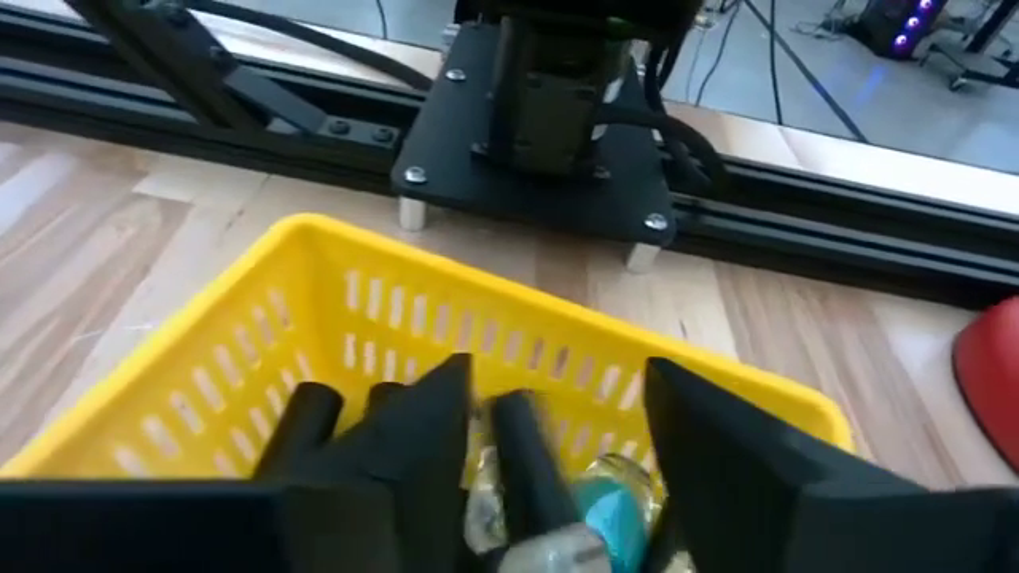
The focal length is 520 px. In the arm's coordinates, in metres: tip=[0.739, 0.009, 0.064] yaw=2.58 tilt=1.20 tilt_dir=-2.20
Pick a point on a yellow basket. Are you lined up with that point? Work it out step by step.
Yellow basket: at (304, 303)
Going straight down, the gripper lands at: (509, 512)
Error right in the image ≈ -0.067 m
Error up in the image ≈ 0.038 m
Image right, in the arm's axes = (cos(yaw), sin(yaw)) = (cos(2.58), sin(2.58)) = (-0.846, 0.533)
Image up, in the arm's axes = (-sin(yaw), cos(yaw)) = (-0.533, -0.846)
Move = error right × image right + error up × image up = -0.067 × (-0.846, 0.533) + 0.038 × (-0.533, -0.846) = (0.036, -0.068) m
Target = tip + move = (0.739, 0.009) + (0.036, -0.068) = (0.775, -0.059) m
Distance to move = √(0.036² + (-0.068)²) = 0.077 m
Lined up (within 0.02 m)? 0.077 ≥ 0.02, so no
